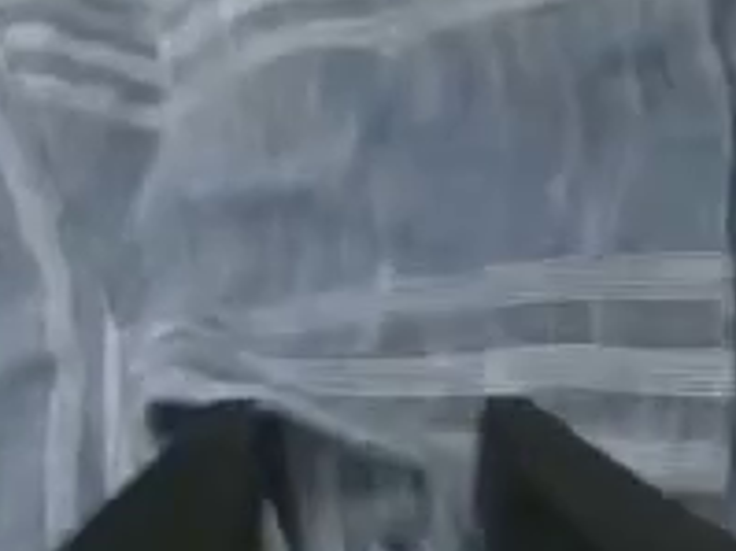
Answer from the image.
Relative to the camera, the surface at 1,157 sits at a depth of 34.6 cm.
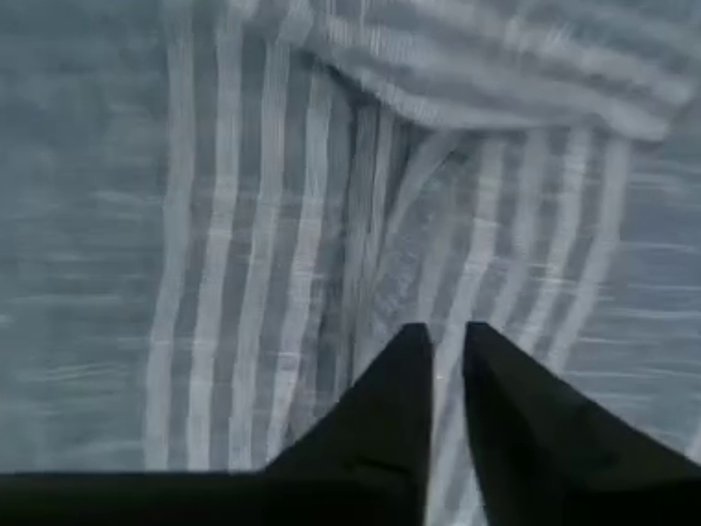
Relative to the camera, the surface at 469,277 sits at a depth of 22.3 cm.
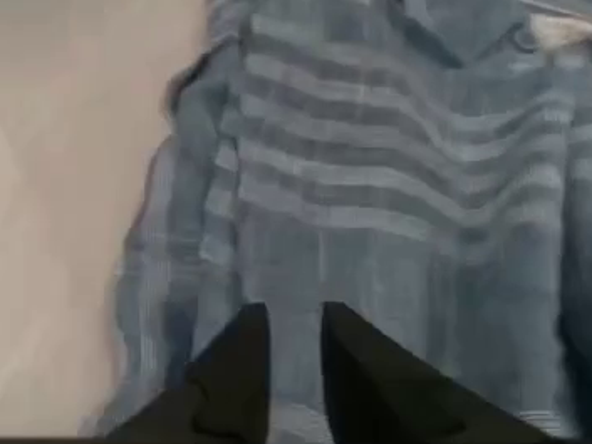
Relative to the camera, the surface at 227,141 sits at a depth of 18.0 cm.
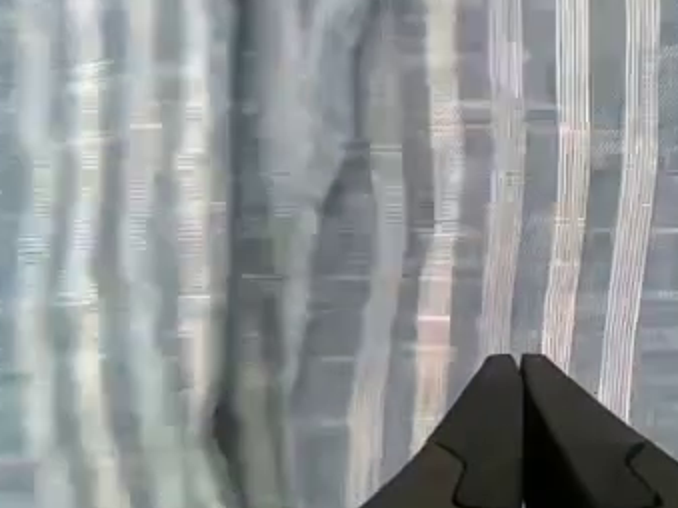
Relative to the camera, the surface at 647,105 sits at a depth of 16.0 cm.
